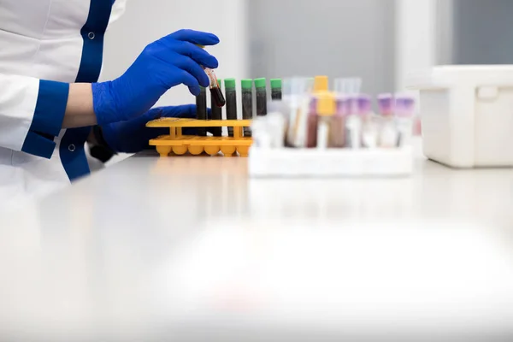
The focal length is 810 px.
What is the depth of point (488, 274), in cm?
60.6
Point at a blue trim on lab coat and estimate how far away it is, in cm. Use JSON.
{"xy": [46, 119], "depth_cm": 106.2}
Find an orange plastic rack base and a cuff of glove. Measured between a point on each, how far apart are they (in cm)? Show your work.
Orange plastic rack base: at (201, 142), depth ~ 100.4 cm
Cuff of glove: at (103, 103), depth ~ 108.9 cm
Gap across the image ~ 14.8 cm
Depth gap = 108.9 - 100.4 = 8.5 cm
Distance = sqrt(gap across the image**2 + depth gap**2) = sqrt(14.8**2 + 8.5**2) = 17.1 cm
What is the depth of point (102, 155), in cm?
136.7
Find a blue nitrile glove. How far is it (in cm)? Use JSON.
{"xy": [155, 76], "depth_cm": 104.8}
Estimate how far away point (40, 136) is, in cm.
107.8
